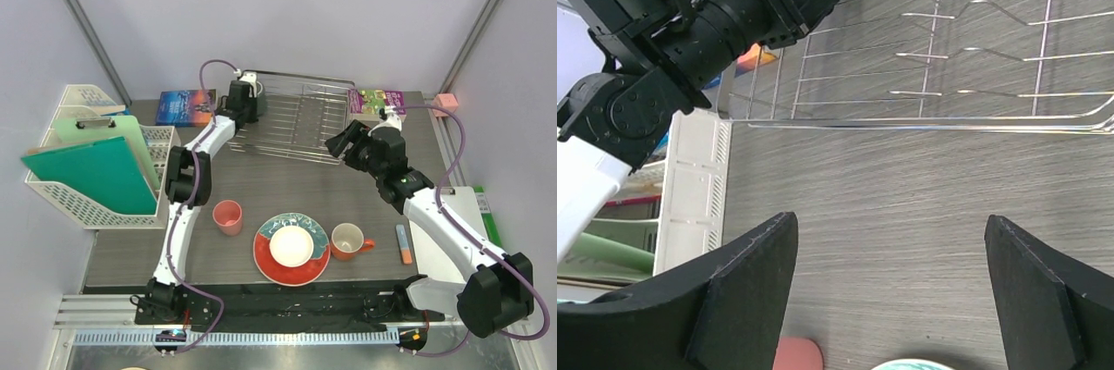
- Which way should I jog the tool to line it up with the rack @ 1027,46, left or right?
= right
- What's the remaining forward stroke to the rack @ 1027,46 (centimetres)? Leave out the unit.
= 23.9
